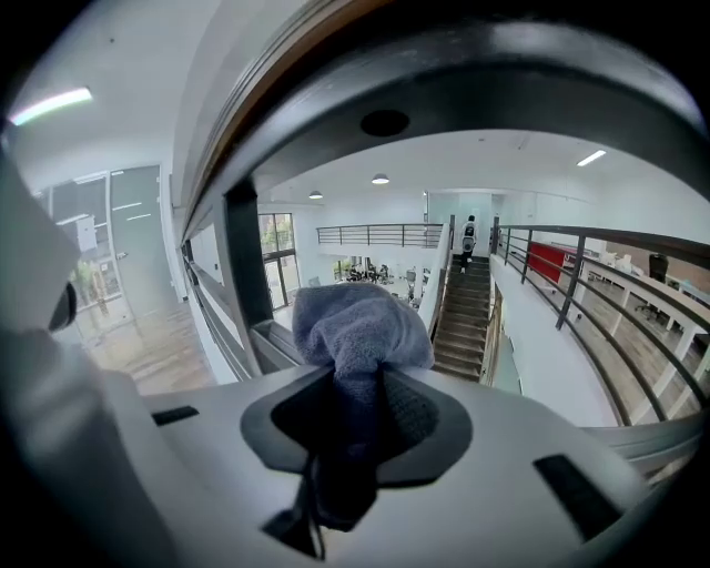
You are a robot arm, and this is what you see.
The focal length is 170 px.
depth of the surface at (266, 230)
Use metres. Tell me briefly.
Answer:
It's about 6.93 m away.
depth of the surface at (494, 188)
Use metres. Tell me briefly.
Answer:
It's about 4.03 m away.
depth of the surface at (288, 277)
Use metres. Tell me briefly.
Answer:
It's about 8.16 m away.
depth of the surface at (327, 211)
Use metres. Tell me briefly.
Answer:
It's about 8.15 m away.
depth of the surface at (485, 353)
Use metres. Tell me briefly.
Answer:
It's about 3.10 m away.
